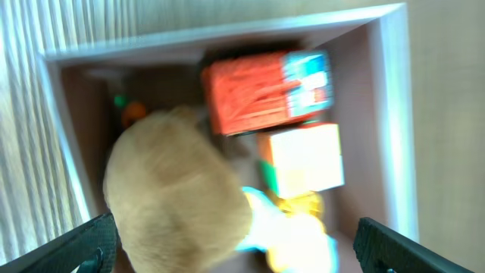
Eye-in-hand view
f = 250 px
The forward offset of the container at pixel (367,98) from the gripper's fingertips along the approach axis is 99 millimeters.
The forward distance from the fingertips along the tool axis to the brown plush toy is 30 millimeters.
The brown plush toy is positioned to the gripper's left.
